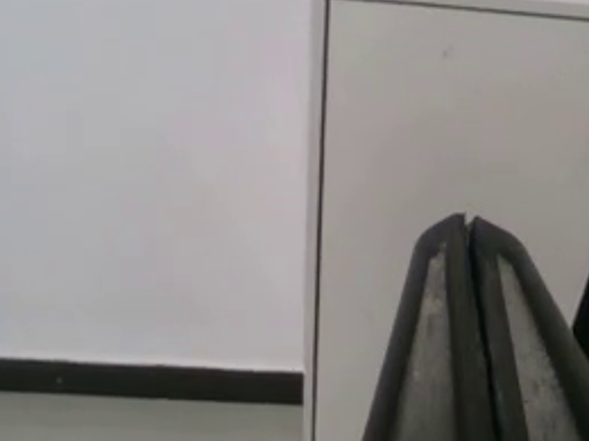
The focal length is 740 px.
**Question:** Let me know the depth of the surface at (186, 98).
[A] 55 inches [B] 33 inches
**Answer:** [B]

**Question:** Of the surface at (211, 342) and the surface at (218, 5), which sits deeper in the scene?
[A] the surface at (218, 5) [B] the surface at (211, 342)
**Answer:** [B]

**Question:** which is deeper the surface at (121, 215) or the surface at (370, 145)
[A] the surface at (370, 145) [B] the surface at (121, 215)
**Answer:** [B]

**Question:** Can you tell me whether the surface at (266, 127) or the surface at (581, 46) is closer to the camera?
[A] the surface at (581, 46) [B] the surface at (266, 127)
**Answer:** [A]

